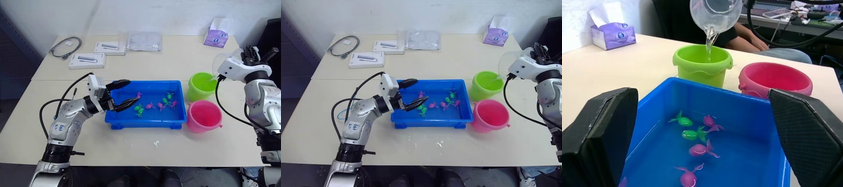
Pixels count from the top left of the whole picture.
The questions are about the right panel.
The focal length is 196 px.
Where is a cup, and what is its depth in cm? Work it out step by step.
Location: (716, 4)
Endpoints: (690, 9), (741, 9)
Apparent span = 741 − 690 = 51 px
Physical span ≈ 10.0 cm
Distance = focal length × physical span ÷ apparent span = 196 × 10.0 ÷ 51 = 38.4 cm
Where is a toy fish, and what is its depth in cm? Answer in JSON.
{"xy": [695, 149], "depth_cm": 27.0}
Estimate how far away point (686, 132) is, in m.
0.304
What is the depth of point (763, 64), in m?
0.363
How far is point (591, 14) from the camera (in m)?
0.664
